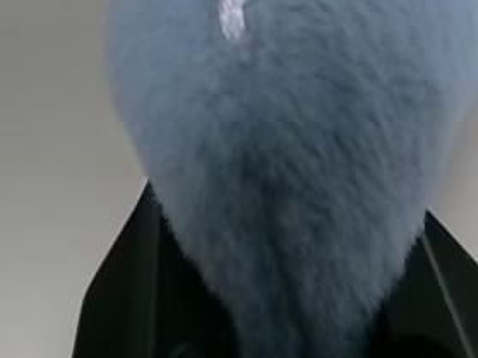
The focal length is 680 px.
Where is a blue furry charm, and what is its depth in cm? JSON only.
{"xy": [298, 21], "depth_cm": 6.3}
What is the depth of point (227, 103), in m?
0.063
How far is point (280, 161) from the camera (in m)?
0.062
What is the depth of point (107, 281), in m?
0.063
